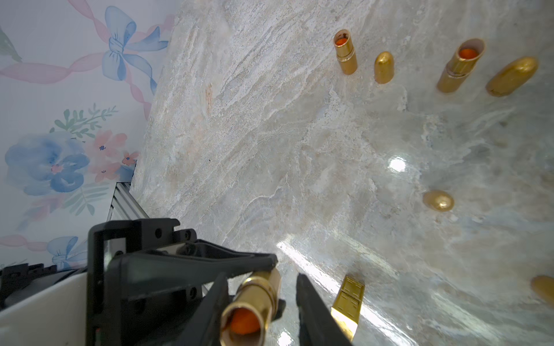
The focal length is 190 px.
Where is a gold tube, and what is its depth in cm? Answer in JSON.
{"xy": [343, 43], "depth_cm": 19.7}
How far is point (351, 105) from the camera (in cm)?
24.5
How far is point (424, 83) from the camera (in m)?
0.208
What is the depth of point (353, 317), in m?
0.172
